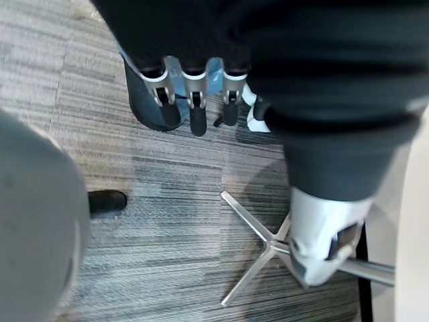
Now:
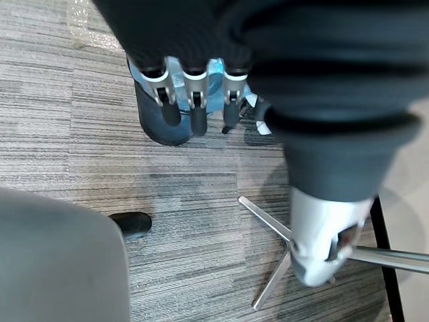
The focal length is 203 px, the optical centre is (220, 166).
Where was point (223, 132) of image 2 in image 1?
[214, 125]
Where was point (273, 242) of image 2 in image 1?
[251, 241]
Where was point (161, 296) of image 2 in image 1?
[127, 281]
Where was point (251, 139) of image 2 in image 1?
[242, 135]
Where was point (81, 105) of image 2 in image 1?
[70, 77]
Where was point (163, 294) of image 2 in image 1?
[130, 279]
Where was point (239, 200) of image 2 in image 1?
[222, 195]
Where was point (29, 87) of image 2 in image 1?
[20, 51]
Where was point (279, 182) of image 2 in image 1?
[265, 183]
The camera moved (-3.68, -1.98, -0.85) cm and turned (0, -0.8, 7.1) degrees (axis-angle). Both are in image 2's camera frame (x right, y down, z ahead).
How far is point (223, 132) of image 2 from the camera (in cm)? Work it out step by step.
In image 1: (214, 125)
Lens distortion: small
Corrected for the turn = (214, 125) rotated by (0, 0.8, -7.1) degrees = (212, 126)
Parallax in x = 212 - 223 = -11 px
Pixels from centre = 212 - 220 = -8 px
Depth = (focal length * move right - pixels from centre * move ahead) / parallax = (203 * (-3.68) - (-8) * (-0.85)) / (-11) = (-747.04 - 6.8) / (-11) = -753.84 / (-11) = 68.5 cm
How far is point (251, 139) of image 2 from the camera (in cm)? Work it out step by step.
In image 1: (242, 135)
Lens distortion: small
Corrected for the turn = (242, 135) rotated by (0, 0.8, -7.1) degrees = (241, 132)
Parallax in x = 241 - 251 = -10 px
Pixels from centre = 241 - 220 = 21 px
Depth = (focal length * move right - pixels from centre * move ahead) / parallax = (203 * (-3.68) - 21 * (-0.85)) / (-10) = (-747.04 - (-17.85)) / (-10) = -729.19 / (-10) = 72.9 cm
